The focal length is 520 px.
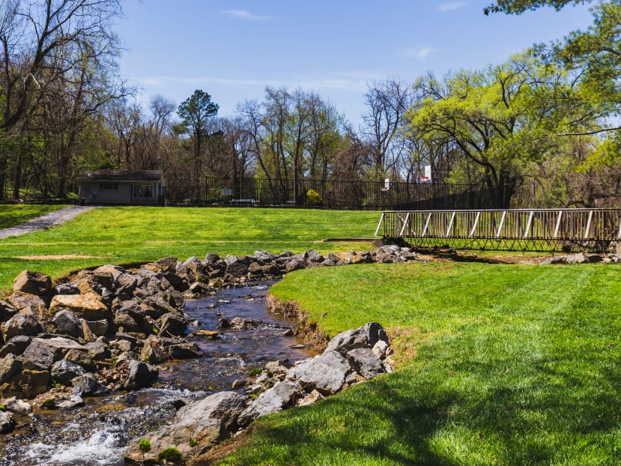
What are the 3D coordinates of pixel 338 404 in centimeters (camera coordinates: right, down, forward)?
(27, 170, 515)

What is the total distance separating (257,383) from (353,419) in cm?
271

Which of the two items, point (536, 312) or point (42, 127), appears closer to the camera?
point (536, 312)

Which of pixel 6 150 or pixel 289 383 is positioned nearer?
pixel 289 383

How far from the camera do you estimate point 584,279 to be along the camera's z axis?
1184 centimetres

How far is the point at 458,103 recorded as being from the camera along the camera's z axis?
108ft

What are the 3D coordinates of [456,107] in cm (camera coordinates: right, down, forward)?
(919, -790, 3247)

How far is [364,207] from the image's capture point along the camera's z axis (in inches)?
1753

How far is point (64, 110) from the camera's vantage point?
40.2 meters

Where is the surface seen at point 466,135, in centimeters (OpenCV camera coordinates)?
(1045, -656, 3463)

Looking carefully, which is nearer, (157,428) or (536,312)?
(157,428)

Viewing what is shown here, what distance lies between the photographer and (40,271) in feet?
43.7

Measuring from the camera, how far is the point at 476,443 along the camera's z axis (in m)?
3.99

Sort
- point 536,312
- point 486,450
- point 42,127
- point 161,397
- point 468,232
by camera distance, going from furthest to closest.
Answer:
point 42,127
point 468,232
point 536,312
point 161,397
point 486,450

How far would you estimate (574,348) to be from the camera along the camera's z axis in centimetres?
626

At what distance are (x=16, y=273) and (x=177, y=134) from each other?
50.6m

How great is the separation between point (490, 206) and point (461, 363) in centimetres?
3416

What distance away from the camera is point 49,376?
24.0 feet

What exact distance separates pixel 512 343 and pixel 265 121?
56.2 metres

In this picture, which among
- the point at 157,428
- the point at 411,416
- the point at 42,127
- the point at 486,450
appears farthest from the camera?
the point at 42,127

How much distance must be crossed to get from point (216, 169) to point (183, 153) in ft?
14.0

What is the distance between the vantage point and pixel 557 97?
16.0 m

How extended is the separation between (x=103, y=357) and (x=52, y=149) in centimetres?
4040
